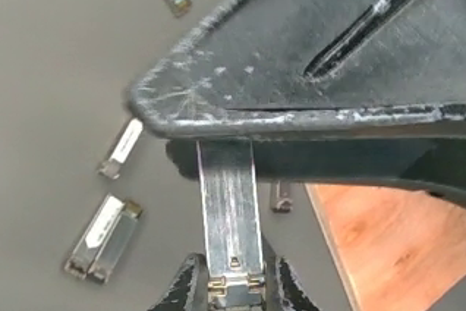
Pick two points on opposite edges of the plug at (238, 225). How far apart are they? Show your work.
Real size ≈ 1.4 cm
Endpoints: (203, 228), (260, 224)
Size in the image = √((260 − 203)² + (228 − 224)²) = 57 px
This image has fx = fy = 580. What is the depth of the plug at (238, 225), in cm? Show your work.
Depth = focal length × real size ÷ size in the image = 580 × 1.4 ÷ 57 = 14.2 cm
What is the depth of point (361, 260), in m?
0.491
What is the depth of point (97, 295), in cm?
37.5
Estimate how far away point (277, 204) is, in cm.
44.8
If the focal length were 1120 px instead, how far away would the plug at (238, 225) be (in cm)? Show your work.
Depth = focal length × real size ÷ size in the image = 1120 × 1.4 ÷ 57 = 27.5 cm
